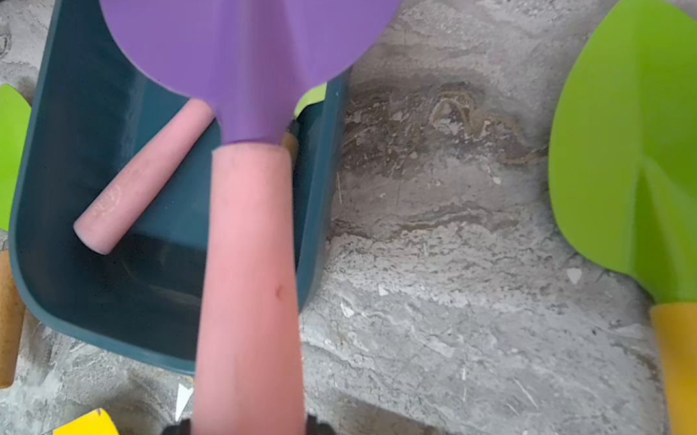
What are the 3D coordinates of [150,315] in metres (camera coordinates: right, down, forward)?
(-0.103, 0.048, 0.213)

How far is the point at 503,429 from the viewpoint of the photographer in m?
0.207

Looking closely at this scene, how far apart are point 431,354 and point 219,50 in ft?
0.554

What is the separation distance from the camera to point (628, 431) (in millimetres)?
200

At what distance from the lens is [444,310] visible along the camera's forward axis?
217mm

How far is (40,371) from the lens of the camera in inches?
10.08

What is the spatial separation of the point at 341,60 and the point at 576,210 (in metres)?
0.146

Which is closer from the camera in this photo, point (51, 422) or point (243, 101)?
point (243, 101)

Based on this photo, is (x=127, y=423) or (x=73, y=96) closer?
(x=73, y=96)

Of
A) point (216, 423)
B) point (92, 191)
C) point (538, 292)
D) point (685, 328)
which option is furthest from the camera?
point (92, 191)

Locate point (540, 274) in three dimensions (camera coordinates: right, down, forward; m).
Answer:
(0.078, 0.022, 0.212)

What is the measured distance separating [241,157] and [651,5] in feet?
0.634

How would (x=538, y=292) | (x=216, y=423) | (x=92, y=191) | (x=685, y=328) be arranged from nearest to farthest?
(x=216, y=423) < (x=685, y=328) < (x=538, y=292) < (x=92, y=191)

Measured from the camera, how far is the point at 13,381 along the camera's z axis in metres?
0.259

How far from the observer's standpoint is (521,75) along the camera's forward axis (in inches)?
8.82

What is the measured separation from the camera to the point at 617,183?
20.7 cm

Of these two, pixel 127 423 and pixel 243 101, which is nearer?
pixel 243 101

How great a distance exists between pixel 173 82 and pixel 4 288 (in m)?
0.246

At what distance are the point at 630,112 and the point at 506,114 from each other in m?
0.044

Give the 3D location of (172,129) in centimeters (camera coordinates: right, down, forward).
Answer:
(-10.1, -4.7, 23.3)

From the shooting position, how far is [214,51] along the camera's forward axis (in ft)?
0.291

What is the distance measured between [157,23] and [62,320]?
155 millimetres

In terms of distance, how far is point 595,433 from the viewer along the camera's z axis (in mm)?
202
